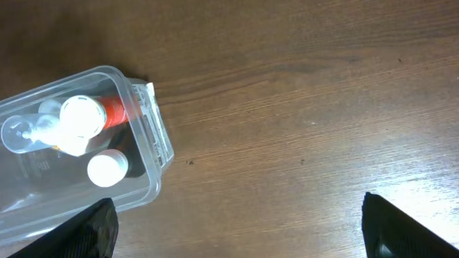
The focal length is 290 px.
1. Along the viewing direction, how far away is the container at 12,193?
0.393 m
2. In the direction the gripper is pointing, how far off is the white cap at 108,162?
0.137 m
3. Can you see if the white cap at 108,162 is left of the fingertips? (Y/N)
Y
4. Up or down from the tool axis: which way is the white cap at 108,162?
down
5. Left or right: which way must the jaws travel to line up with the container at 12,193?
left
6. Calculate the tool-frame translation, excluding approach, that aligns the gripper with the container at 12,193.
0.294 m left, then 0.199 m down
